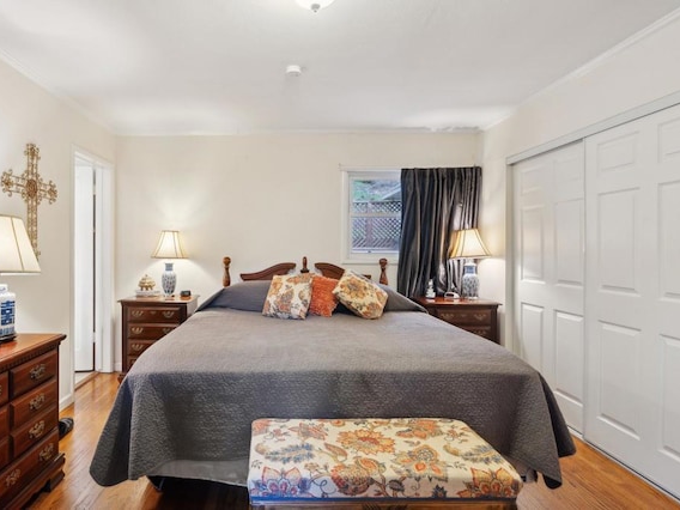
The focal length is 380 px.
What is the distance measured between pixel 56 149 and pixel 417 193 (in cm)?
309

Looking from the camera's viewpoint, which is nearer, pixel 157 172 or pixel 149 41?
pixel 149 41

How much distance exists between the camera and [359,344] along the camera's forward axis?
78.7 inches

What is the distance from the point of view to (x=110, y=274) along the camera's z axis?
3.73 metres

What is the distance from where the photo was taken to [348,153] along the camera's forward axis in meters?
3.88

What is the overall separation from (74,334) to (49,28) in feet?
8.24

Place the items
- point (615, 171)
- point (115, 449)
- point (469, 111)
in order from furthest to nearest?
point (469, 111) → point (615, 171) → point (115, 449)

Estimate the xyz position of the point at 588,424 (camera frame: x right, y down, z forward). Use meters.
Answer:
(1.64, 1.12, 2.60)

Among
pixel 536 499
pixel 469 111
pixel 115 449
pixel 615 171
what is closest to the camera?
pixel 115 449

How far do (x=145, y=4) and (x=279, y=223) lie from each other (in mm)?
2223

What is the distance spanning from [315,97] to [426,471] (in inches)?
105

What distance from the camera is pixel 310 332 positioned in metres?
2.30

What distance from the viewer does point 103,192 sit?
369cm

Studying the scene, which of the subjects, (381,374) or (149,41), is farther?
(149,41)

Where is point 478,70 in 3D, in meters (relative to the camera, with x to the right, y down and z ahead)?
(0.93, -1.25, 2.63)

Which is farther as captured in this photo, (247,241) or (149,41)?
(247,241)

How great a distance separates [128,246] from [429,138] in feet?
10.6

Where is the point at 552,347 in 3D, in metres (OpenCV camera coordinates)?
(1.60, 0.70, 2.96)

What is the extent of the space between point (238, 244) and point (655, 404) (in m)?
3.33

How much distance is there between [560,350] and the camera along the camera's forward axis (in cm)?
287

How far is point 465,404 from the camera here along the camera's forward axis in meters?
1.67

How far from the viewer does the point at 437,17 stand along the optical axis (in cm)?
203

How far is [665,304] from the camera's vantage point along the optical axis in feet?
6.88
